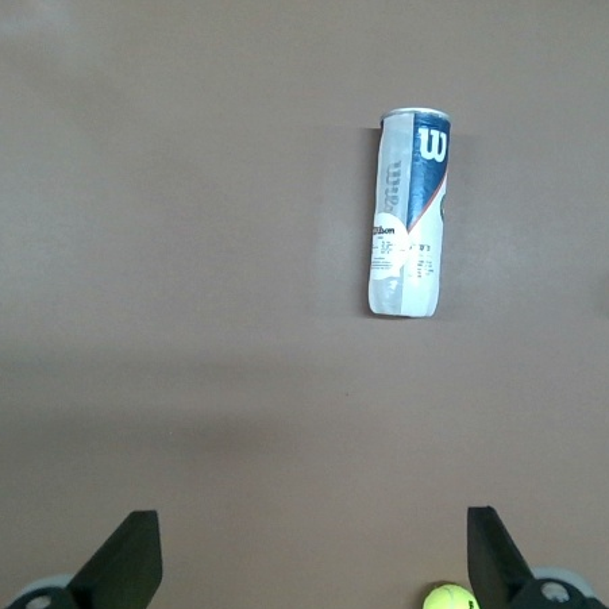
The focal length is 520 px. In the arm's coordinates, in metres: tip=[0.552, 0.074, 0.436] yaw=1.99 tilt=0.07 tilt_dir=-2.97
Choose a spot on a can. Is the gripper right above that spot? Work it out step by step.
Can: pixel (416, 134)
Going straight down, the gripper lands at: (329, 359)
Offset right in the picture ≈ 0.091 m
Offset up in the picture ≈ 0.234 m
Picture right, in the arm's axes = (cos(yaw), sin(yaw)) = (cos(1.99), sin(1.99)) = (-0.407, 0.913)
Picture up, in the arm's axes = (-sin(yaw), cos(yaw)) = (-0.913, -0.407)
Move = offset right * picture right + offset up * picture up = 0.091 * (-0.407, 0.913) + 0.234 * (-0.913, -0.407) = (-0.251, -0.012) m
Goal = tip + move = (0.552, 0.074) + (-0.251, -0.012) = (0.301, 0.062) m
Length of the move = sqrt((-0.251)^2 + (-0.012)^2) = 0.251 m
Lined up (within 0.02 m)? 0.251 >= 0.02, so no
